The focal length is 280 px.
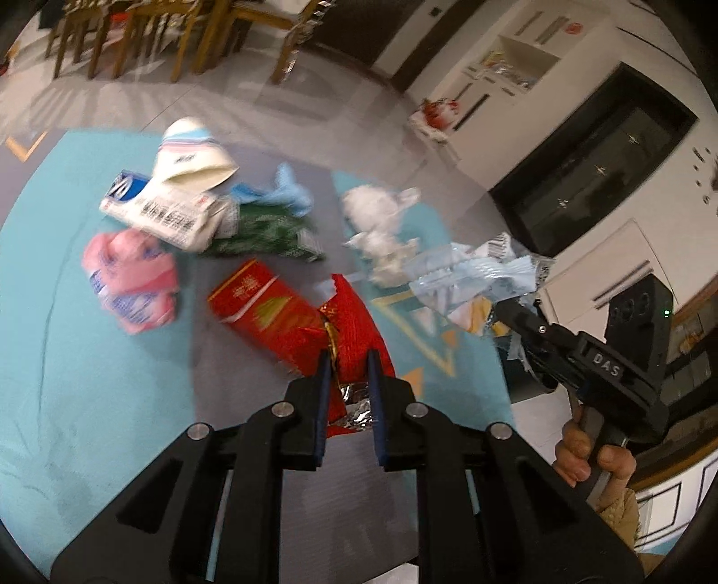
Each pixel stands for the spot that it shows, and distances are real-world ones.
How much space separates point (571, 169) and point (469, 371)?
2.59m

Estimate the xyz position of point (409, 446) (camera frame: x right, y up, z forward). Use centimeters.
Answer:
(1.7, -4.3, 6.6)

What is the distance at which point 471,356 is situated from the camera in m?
0.35

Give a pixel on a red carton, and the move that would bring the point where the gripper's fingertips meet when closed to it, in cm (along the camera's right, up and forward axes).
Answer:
(265, 306), offset (-6.8, 2.1, 9.0)

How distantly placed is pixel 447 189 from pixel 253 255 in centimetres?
168.7

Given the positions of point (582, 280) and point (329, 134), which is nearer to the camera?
point (329, 134)

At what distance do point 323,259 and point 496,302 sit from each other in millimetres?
180

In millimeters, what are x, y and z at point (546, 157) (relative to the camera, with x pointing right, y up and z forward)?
(1792, 1190, 1794)

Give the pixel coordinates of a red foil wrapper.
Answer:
(354, 324)

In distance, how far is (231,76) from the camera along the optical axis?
3.640 ft

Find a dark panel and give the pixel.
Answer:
(597, 157)

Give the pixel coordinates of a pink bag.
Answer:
[130,280]

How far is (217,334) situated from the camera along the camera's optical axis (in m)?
0.20

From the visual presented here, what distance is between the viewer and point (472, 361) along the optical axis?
0.34 meters

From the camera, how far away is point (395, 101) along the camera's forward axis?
2467 mm

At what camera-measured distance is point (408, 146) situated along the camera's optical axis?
67.53 inches

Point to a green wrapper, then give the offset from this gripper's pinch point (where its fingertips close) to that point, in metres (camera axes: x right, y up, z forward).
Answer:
(265, 234), offset (-0.077, 0.086, 0.115)

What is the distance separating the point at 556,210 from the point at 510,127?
81.9 centimetres

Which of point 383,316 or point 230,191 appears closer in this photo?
point 230,191

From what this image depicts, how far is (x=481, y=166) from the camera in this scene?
208.3 centimetres

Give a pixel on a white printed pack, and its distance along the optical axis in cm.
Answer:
(170,215), 18.4 cm

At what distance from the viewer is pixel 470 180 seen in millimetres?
2130
